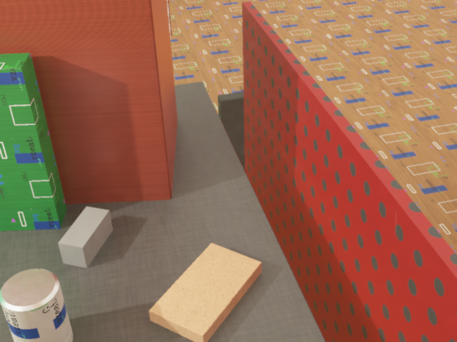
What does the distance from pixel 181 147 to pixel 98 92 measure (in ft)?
0.988

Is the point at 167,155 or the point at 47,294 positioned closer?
the point at 47,294

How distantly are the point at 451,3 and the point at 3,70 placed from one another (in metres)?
3.910

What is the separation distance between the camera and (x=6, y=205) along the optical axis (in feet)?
3.308

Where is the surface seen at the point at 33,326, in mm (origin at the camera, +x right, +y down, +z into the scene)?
(-243, 195, 767)

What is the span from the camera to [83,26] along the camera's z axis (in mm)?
908

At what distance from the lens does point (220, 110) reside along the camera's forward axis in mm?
2130

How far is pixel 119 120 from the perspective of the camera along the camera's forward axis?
1.001 meters

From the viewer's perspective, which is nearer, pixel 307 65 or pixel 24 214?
pixel 24 214

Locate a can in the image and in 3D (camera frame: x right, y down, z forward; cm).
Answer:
(36, 307), at (-23.6, 16.8, 75.3)

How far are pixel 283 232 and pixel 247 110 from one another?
337 mm

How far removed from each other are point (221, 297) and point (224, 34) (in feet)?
10.369

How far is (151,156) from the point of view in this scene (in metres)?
1.043

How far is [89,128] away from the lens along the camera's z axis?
1.008 m

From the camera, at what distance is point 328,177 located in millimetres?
1024

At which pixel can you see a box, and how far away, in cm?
[206, 293], 88.0 cm

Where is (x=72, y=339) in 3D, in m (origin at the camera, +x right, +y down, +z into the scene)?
(-0.213, 0.231, 0.837)

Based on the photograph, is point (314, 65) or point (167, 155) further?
point (314, 65)

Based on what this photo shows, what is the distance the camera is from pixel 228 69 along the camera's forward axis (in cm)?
344.3
